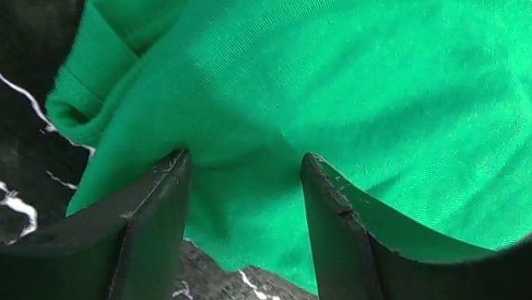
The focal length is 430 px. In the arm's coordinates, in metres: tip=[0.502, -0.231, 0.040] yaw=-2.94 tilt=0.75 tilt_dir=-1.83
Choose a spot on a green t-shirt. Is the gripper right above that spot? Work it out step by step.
Green t-shirt: pixel (380, 11)
Going straight down, the gripper lands at: (240, 161)
Offset right in the picture ≈ 0.050 m
Offset up in the picture ≈ 0.053 m
Picture right, in the arm's axes = (cos(yaw), sin(yaw)) = (cos(-2.94), sin(-2.94)) = (-0.980, -0.200)
Picture up, in the arm's axes = (-sin(yaw), cos(yaw)) = (0.200, -0.980)
Move = offset right * picture right + offset up * picture up = 0.050 * (-0.980, -0.200) + 0.053 * (0.200, -0.980) = (-0.038, -0.062) m
Target = tip + move = (0.502, -0.231) + (-0.038, -0.062) = (0.464, -0.293) m
Distance to move = sqrt((-0.038)^2 + (-0.062)^2) = 0.073 m
Lined up (within 0.02 m)? 0.073 >= 0.02, so no
